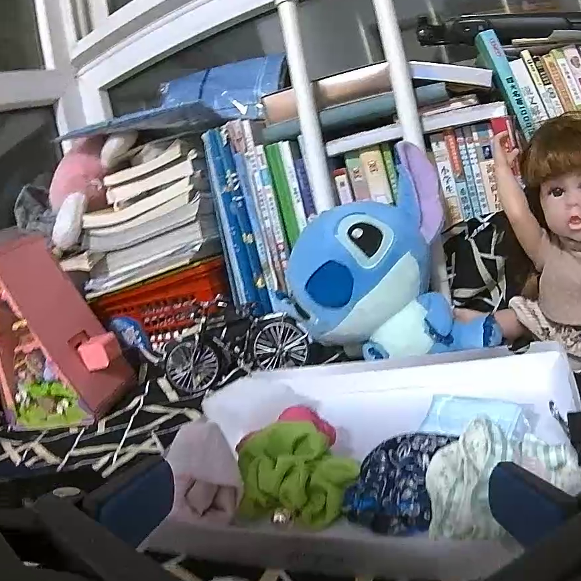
**Question:** Give your best guess for how wide the green scrunchie seen at (287,466) is. (Unit: m)
**Answer:** around 0.076m

**Question:** Of the white box seen at (373,403) and the pink cloth seen at (202,460), which is a longer way from the camera?
**Answer:** the white box

**Question:** distance from camera to the green scrunchie seen at (287,466) (m)?
**Answer:** around 0.298m

